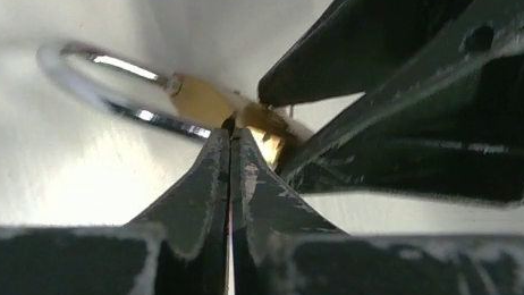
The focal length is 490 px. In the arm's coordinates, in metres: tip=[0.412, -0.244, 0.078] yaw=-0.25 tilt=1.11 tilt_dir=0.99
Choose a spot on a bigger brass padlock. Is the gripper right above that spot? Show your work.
Bigger brass padlock: at (204, 102)
Where the gripper would land: (143, 139)
Error right in the image ≈ 0.019 m
Error up in the image ≈ 0.014 m
Image right, in the arm's axes = (cos(yaw), sin(yaw)) = (cos(-0.25), sin(-0.25)) = (0.969, -0.247)
Image up, in the arm's axes = (-sin(yaw), cos(yaw)) = (0.247, 0.969)
Move = error right · image right + error up · image up = 0.019 · (0.969, -0.247) + 0.014 · (0.247, 0.969) = (0.022, 0.009) m
Target = tip + move = (0.412, -0.244) + (0.022, 0.009) = (0.434, -0.235) m
Length of the move = √(0.022² + 0.009²) = 0.024 m
Lined up (within 0.02 m)? 0.024 ≥ 0.02, so no
